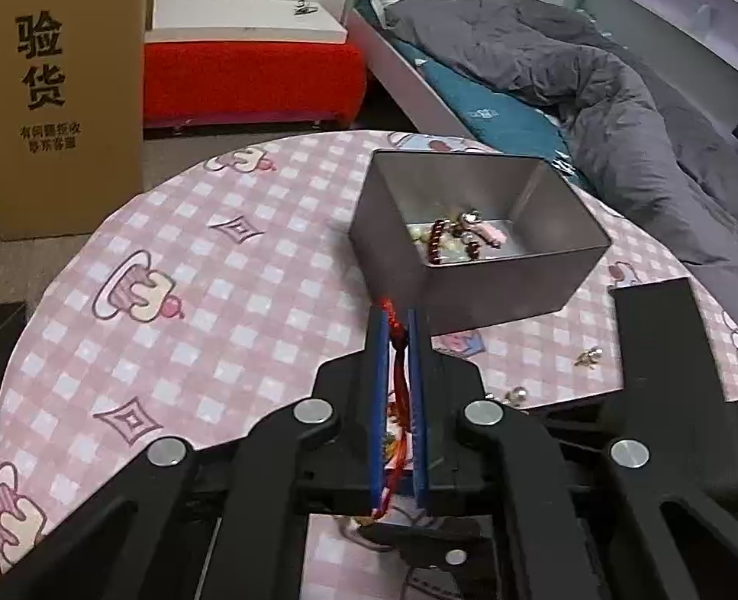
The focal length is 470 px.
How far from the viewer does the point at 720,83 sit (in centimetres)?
133.7

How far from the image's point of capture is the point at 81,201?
3.321 ft

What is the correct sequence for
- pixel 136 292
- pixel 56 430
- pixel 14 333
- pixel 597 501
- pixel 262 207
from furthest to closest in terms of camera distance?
1. pixel 14 333
2. pixel 262 207
3. pixel 136 292
4. pixel 56 430
5. pixel 597 501

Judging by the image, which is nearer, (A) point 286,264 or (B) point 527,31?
(A) point 286,264

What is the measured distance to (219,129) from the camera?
4.821ft

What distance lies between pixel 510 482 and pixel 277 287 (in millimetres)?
226

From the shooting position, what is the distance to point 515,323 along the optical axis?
0.306m

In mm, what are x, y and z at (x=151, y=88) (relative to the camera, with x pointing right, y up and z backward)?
(-651, 585, -1175)

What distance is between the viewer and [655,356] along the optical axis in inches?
4.30

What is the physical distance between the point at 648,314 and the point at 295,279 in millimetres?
207

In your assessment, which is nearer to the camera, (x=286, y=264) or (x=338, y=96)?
(x=286, y=264)

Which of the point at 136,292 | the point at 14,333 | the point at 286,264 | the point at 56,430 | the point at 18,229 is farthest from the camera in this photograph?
the point at 18,229

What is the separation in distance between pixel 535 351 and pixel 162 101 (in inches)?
52.57

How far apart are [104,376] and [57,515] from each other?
0.257ft

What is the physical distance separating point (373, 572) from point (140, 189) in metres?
1.167

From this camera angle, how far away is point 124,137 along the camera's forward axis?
947 millimetres

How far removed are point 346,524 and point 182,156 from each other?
1385 millimetres

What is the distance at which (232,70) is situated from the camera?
124.8cm

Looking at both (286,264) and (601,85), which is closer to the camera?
(286,264)

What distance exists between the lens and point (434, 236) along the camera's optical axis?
1.049 feet

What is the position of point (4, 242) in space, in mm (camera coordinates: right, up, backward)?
(-977, 93, -983)

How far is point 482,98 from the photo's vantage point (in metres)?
1.182

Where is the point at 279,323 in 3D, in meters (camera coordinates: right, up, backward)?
(-0.050, -0.014, -0.263)
